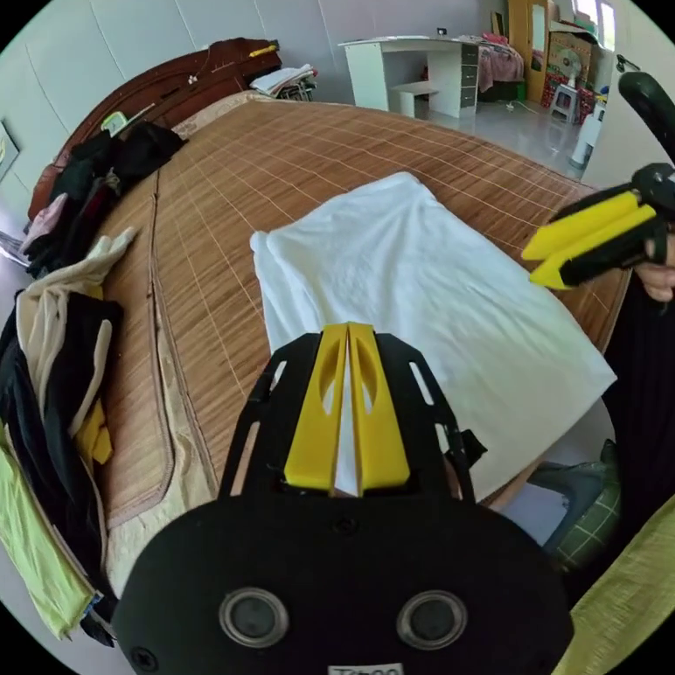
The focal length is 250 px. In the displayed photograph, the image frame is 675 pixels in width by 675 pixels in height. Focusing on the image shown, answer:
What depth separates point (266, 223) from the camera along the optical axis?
36.6 cm

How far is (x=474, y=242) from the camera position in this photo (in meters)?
0.241

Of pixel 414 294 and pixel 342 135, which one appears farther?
pixel 342 135

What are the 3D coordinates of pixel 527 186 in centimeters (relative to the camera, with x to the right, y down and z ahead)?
(30.9, -24.5, 28.4)

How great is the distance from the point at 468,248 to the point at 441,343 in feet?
0.411

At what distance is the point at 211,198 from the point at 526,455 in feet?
2.210

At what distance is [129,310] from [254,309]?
11.68 inches

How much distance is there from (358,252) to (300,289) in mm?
81

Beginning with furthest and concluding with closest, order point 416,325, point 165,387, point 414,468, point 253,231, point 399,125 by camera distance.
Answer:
1. point 399,125
2. point 253,231
3. point 165,387
4. point 416,325
5. point 414,468

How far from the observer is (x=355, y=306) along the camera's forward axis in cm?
24.3

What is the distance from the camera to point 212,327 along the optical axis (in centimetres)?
29.5

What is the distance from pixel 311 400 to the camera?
0.082m

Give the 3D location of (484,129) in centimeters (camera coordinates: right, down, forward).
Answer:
(122.8, -173.9, 139.7)

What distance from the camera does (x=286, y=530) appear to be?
4.5cm

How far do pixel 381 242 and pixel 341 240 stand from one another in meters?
0.051

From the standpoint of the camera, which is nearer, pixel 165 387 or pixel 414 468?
pixel 414 468

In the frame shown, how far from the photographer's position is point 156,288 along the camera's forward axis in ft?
1.205

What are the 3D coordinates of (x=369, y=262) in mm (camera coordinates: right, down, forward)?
(35, -83, 267)

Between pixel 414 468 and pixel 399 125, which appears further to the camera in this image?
pixel 399 125

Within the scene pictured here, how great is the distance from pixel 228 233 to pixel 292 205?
0.119 metres

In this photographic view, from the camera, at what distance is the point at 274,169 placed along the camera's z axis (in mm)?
460

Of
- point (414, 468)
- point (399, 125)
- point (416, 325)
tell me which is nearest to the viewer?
point (414, 468)

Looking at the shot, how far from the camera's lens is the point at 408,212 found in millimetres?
291
